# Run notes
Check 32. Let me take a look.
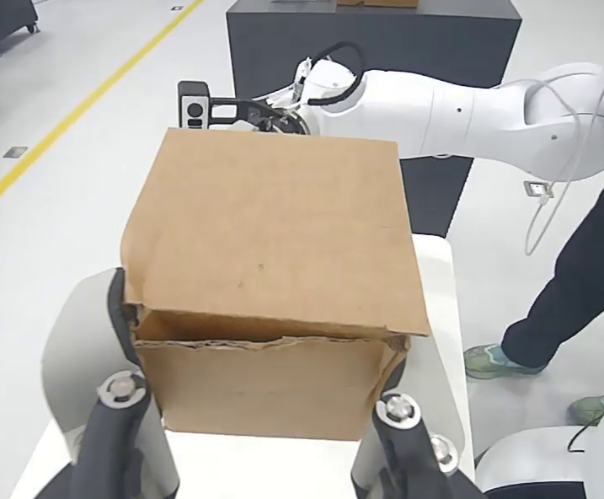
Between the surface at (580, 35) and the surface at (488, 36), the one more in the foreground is the surface at (488, 36).
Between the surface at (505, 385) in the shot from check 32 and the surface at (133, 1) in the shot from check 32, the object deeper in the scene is the surface at (133, 1) in the shot from check 32.
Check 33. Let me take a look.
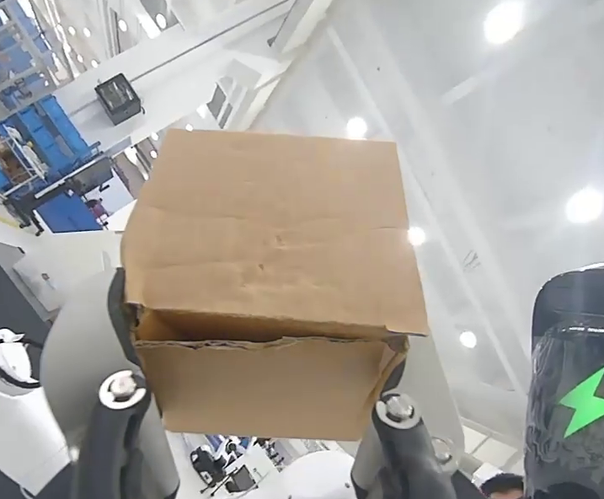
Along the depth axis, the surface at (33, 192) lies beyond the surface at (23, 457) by 20 feet.
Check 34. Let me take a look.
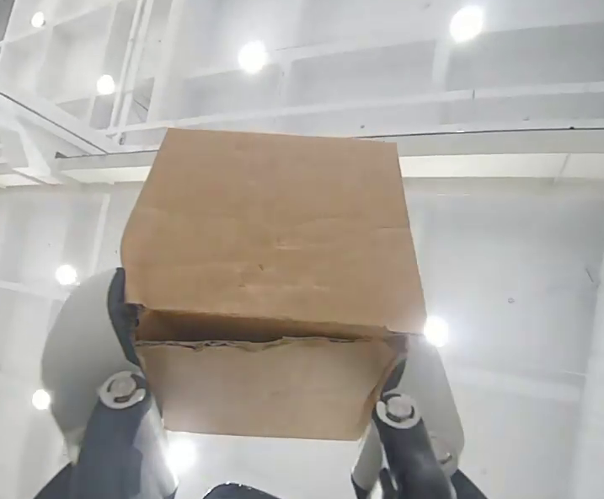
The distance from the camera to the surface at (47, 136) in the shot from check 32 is 8 feet.
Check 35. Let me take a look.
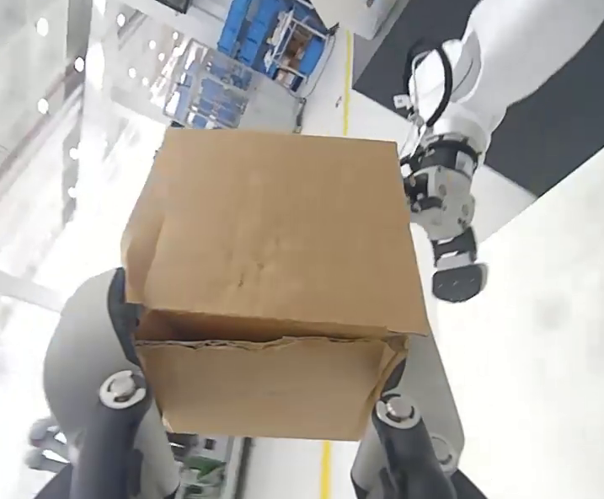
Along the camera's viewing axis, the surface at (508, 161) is 4 feet out.
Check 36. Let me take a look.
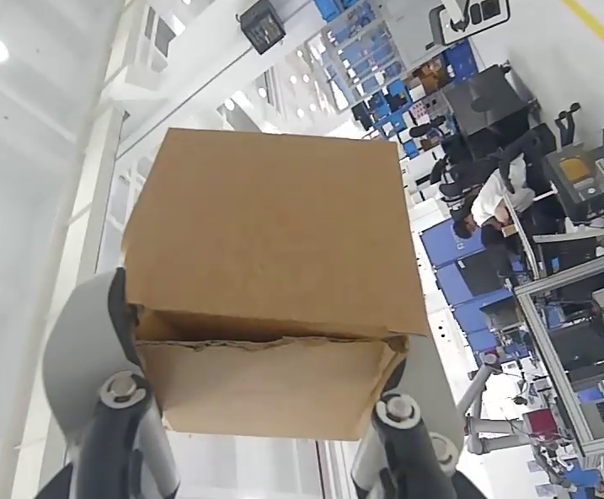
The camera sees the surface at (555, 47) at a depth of 10 feet.
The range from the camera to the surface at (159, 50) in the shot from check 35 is 30 feet.
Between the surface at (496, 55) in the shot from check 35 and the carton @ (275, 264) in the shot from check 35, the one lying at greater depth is the surface at (496, 55) in the shot from check 35.
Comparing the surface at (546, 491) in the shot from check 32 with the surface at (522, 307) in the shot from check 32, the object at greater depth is the surface at (522, 307) in the shot from check 32.
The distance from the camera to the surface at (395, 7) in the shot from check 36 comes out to 20 feet.
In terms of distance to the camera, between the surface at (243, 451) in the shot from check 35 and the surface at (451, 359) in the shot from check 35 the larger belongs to the surface at (243, 451) in the shot from check 35.
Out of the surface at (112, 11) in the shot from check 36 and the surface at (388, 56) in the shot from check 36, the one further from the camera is the surface at (112, 11) in the shot from check 36.
